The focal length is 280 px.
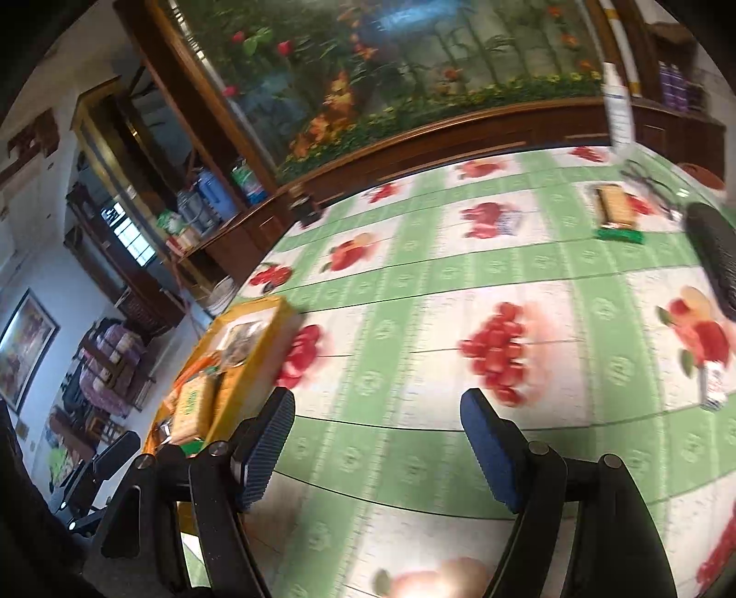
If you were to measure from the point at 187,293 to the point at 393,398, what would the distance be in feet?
9.386

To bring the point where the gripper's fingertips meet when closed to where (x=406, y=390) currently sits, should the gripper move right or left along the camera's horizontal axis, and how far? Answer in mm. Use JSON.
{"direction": "right", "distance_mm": 23}

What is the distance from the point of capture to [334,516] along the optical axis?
165mm

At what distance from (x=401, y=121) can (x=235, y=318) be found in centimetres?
109.5

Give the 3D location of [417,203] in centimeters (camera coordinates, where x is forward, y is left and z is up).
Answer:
(43.5, -6.9, 18.6)

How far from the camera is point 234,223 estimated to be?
137.7cm

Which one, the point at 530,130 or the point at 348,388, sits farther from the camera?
the point at 530,130

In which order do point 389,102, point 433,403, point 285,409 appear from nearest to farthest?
1. point 285,409
2. point 433,403
3. point 389,102

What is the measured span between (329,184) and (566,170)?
113.6cm

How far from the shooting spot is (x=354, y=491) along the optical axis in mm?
175

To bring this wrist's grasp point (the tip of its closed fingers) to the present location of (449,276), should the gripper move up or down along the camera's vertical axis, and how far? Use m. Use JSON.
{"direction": "up", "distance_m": 0.078}

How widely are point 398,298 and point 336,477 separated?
18.4 cm

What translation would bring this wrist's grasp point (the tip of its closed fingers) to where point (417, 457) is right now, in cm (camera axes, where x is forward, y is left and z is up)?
(4.6, -2.8, -6.0)

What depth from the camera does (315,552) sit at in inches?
5.82

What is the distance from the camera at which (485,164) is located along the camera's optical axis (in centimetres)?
43.1

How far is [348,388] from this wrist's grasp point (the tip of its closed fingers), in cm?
12.0

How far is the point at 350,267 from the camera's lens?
0.385 metres

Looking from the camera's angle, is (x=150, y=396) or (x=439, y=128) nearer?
(x=439, y=128)

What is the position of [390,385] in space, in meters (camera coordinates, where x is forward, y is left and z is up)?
(0.226, -0.012, -0.056)

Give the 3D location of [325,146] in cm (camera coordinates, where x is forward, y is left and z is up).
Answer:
(114.1, 23.3, 79.7)

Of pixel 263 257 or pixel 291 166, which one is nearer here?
pixel 291 166

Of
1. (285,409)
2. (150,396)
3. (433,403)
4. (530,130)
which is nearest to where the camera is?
(285,409)

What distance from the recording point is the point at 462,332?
0.229 metres

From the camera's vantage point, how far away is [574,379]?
0.513 feet

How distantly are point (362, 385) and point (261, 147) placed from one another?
58.39 inches

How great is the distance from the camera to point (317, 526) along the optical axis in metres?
0.163

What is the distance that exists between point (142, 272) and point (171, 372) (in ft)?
5.176
